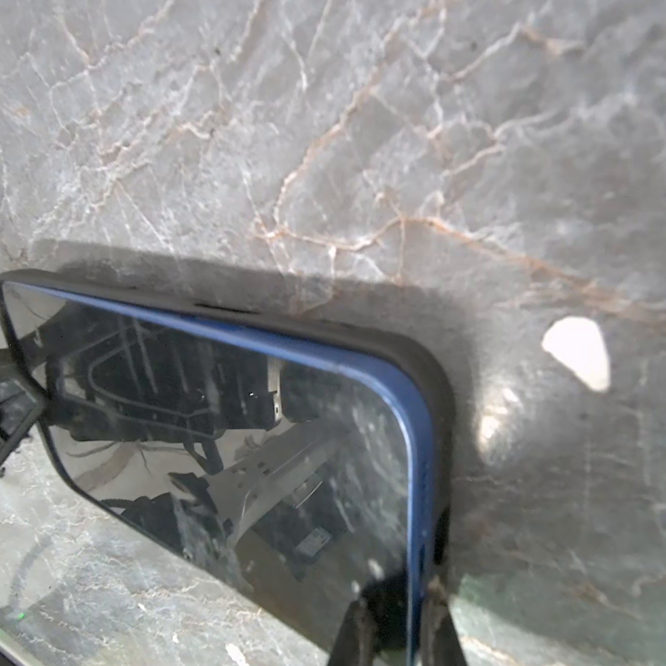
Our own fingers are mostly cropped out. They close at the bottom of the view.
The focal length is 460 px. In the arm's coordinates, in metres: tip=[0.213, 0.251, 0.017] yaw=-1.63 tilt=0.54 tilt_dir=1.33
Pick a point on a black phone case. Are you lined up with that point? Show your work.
Black phone case: at (439, 411)
Where the gripper would land: (422, 576)
Gap right in the image ≈ 0.005 m
Gap up in the image ≈ 0.043 m
Image right, in the arm's axes = (cos(yaw), sin(yaw)) = (cos(-1.63), sin(-1.63)) = (-0.059, -0.998)
Image up, in the arm's axes = (-sin(yaw), cos(yaw)) = (0.998, -0.059)
Move = gap right * image right + gap up * image up = 0.005 * (-0.059, -0.998) + 0.043 * (0.998, -0.059) = (0.043, -0.008) m
Goal = tip + move = (0.213, 0.251) + (0.043, -0.008) = (0.256, 0.243) m
Length of the move = sqrt(0.043^2 + (-0.008)^2) = 0.044 m
Lined up (within 0.02 m)? 0.044 >= 0.02, so no
